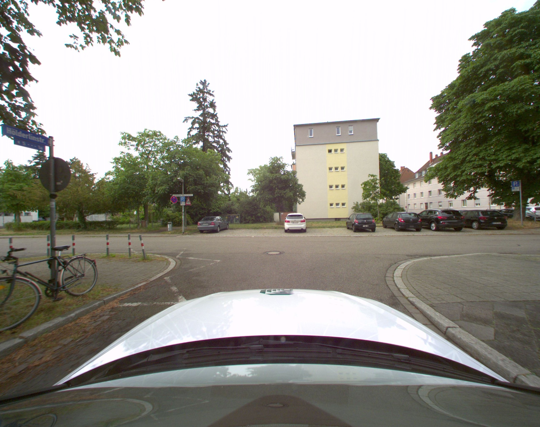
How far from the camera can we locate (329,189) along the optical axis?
31308 millimetres

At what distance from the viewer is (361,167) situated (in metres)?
30.6

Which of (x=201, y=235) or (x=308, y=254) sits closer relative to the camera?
(x=308, y=254)

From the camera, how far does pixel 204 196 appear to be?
64.7 ft

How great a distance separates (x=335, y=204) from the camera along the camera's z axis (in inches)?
1228

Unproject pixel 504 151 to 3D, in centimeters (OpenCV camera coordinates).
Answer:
(1657, -433, 1450)

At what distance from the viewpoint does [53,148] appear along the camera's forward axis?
3.52 metres

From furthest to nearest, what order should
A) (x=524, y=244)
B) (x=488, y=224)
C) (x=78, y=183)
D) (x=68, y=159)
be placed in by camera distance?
(x=78, y=183)
(x=488, y=224)
(x=524, y=244)
(x=68, y=159)

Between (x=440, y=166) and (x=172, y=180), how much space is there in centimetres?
2496

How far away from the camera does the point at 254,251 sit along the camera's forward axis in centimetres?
772

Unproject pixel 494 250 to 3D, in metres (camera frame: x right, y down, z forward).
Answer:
(7.65, 1.32, 6.99)

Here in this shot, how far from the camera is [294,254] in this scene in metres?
6.92

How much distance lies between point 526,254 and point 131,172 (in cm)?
2493

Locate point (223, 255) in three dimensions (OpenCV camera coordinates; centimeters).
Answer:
(-179, 152, 721)

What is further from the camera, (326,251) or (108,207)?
(108,207)

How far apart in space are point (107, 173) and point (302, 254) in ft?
91.1

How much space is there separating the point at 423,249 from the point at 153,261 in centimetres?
949

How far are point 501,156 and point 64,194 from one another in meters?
35.5

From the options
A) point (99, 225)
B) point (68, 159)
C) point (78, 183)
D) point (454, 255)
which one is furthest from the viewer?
point (99, 225)

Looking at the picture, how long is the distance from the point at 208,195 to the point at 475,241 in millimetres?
19378

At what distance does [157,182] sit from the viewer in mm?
17447

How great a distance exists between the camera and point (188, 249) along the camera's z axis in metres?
8.62

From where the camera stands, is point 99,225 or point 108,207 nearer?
point 108,207
